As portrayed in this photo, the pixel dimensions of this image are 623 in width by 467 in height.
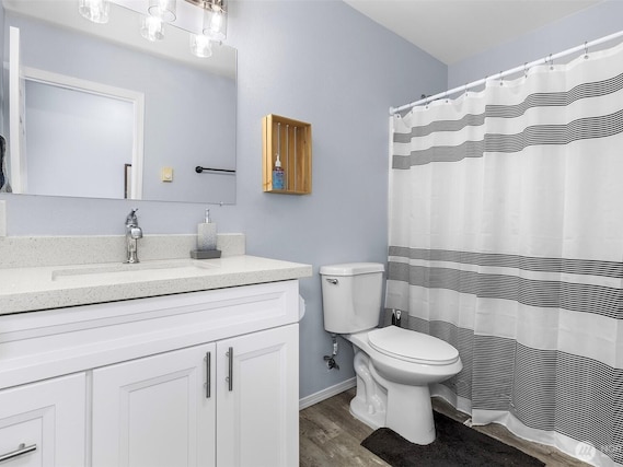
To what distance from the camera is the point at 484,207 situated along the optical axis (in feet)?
5.90

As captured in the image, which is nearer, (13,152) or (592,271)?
(13,152)

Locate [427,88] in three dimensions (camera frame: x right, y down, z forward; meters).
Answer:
(0.91, -1.14, 2.58)

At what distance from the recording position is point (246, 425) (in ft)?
3.55

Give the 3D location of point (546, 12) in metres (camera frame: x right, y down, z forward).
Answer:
(1.49, -1.39, 2.05)

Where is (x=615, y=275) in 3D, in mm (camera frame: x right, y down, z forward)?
(1285, 175, 1357)

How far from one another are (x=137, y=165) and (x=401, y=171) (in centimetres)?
161

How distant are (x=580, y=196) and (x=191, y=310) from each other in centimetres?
169

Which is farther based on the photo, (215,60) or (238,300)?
(215,60)

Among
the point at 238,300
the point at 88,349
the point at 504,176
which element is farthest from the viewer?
the point at 504,176

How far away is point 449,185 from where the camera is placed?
1995 millimetres

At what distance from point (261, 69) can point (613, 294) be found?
6.28 ft

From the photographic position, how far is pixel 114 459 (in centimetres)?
85

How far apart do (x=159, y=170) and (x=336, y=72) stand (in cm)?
121

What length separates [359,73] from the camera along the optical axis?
2133 mm

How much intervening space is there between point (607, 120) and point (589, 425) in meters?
1.35

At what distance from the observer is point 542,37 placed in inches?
86.6

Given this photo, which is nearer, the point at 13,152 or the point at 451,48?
the point at 13,152

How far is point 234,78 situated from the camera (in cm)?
161

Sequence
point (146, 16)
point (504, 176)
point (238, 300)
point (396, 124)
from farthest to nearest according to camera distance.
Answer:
point (396, 124) > point (504, 176) > point (146, 16) > point (238, 300)

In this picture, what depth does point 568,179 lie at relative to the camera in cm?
151

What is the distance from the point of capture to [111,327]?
855mm

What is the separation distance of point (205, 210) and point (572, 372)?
6.04ft
